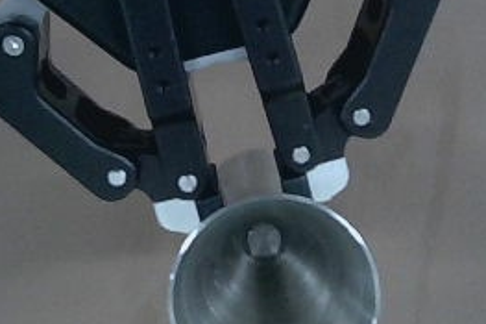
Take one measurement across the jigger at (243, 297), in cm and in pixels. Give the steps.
Actual size ≈ 4.8 cm
Edges: (170, 297), (377, 297)
Apparent size = 377 − 170 = 207 px
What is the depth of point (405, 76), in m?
0.221
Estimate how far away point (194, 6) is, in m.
0.209
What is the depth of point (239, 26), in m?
0.213
